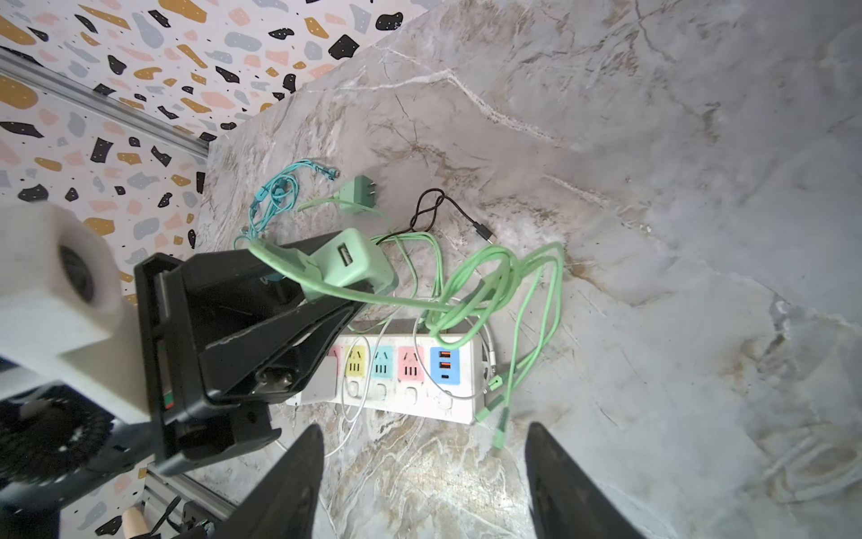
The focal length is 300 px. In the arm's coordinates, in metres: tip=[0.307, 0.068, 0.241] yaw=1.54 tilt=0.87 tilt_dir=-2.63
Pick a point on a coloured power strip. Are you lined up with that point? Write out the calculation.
Coloured power strip: at (402, 391)
Where the gripper would land if it went straight down: (553, 382)
Gap right in the picture ≈ -0.150 m
Gap up in the picture ≈ -0.016 m
Picture right, in the arm's axes = (cos(yaw), sin(yaw)) = (cos(1.54), sin(1.54)) = (0.031, 1.000)
Picture up, in the arm's axes = (-sin(yaw), cos(yaw)) = (-1.000, 0.031)
Move = gap right × picture right + gap up × picture up = -0.150 × (0.031, 1.000) + (-0.016) × (-1.000, 0.031) = (0.011, -0.150) m
New position = tip + move = (0.307, 0.068) + (0.011, -0.150) = (0.318, -0.082) m
Length of the move = √(0.011² + (-0.150)²) = 0.150 m
Lined up (within 0.02 m)? 0.150 ≥ 0.02, so no
